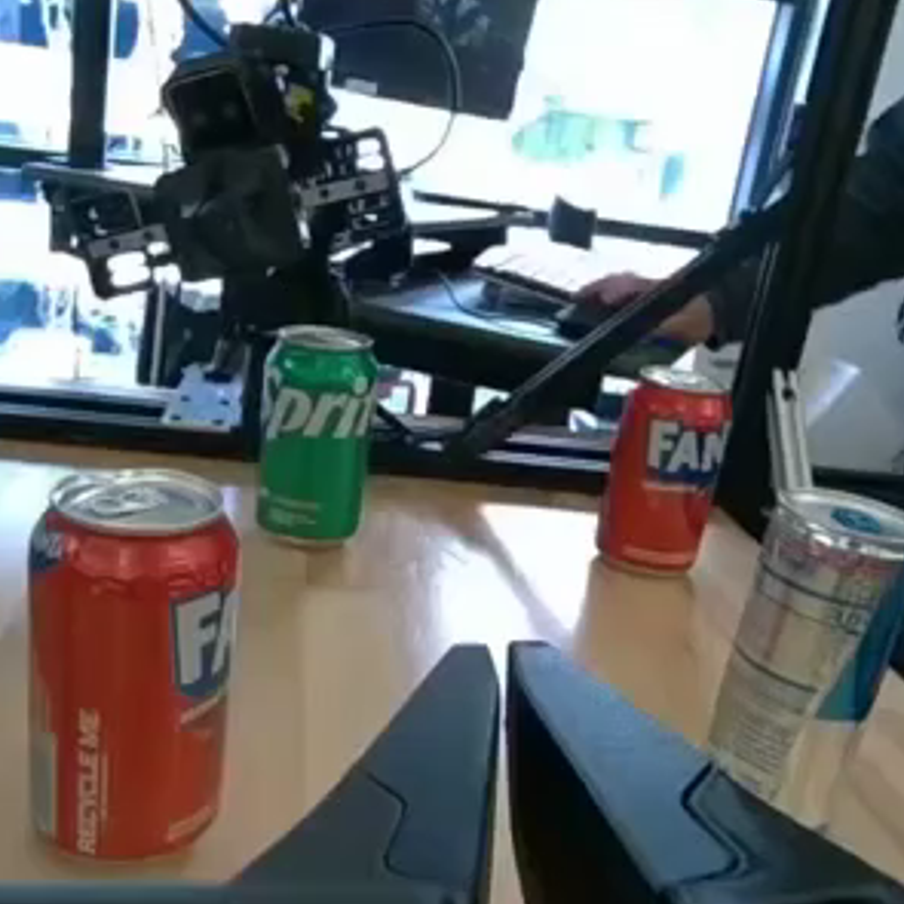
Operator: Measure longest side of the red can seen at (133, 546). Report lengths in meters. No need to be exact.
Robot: 0.13
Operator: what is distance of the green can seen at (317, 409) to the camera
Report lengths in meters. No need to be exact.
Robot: 0.56
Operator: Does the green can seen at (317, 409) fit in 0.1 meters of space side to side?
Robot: Yes
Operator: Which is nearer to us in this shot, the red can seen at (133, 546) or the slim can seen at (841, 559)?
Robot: red can
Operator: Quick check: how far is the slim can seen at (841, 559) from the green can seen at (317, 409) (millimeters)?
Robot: 305
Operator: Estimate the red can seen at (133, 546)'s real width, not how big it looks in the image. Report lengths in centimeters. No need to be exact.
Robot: 6
